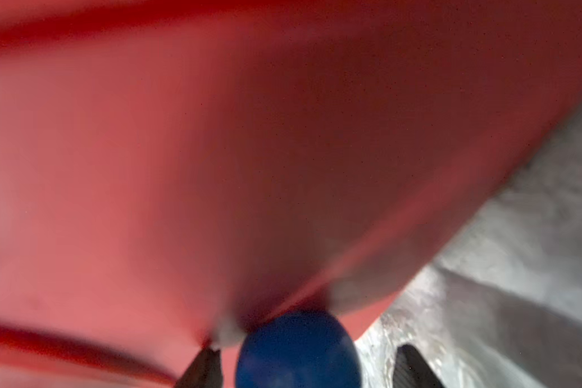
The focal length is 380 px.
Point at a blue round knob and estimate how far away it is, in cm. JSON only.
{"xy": [297, 368], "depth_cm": 7.8}
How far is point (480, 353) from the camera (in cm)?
8.4
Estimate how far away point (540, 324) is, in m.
0.064
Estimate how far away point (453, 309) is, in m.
0.091
